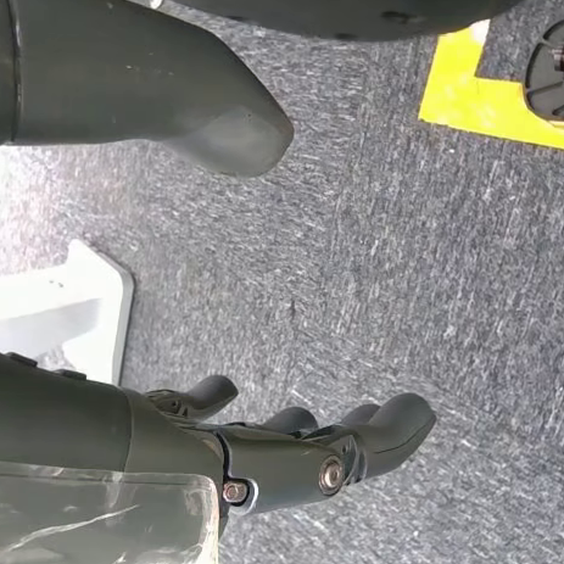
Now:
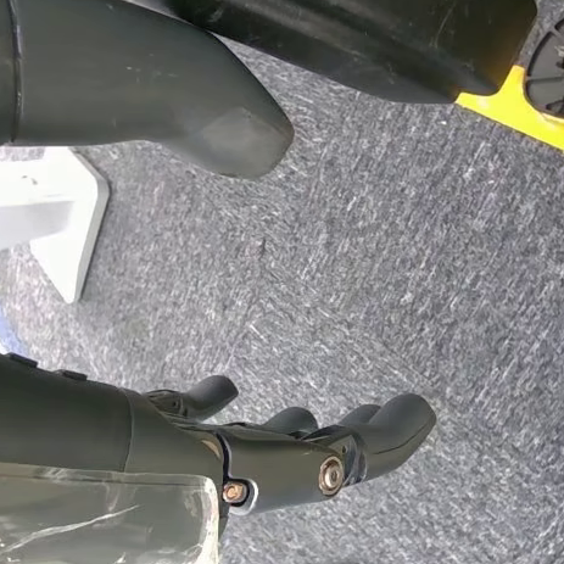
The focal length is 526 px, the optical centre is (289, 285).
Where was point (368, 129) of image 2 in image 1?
[378, 172]
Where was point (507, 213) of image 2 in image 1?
[536, 225]
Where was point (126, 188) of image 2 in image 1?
[149, 276]
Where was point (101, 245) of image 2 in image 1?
[132, 337]
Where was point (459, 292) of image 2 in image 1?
[504, 315]
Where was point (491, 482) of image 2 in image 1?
out of view
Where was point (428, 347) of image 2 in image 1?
[482, 379]
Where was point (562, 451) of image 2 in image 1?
out of view
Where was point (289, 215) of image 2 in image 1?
[313, 271]
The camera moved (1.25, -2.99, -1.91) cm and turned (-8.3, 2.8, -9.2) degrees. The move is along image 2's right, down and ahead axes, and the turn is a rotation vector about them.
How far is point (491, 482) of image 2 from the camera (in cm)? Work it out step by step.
In image 1: out of view, so can't triangulate
Estimated depth ≈ 74.3 cm
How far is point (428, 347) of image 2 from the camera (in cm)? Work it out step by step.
In image 1: (482, 379)
Lens distortion: small
Without the rotation = (482, 379) rotated by (8.3, -2.8, 9.2) degrees = (439, 328)
Parallax in y = 328 − 347 = -19 px
Pixels from centre = 328 − 285 = 43 px
Depth = (focal length × move down − pixels from centre × move ahead) / parallax = (526 × (-2.99) − 43 × (-1.91)) / (-19) = (-1572.74 − (-82.13)) / (-19) = -1490.61 / (-19) = 78.5 cm
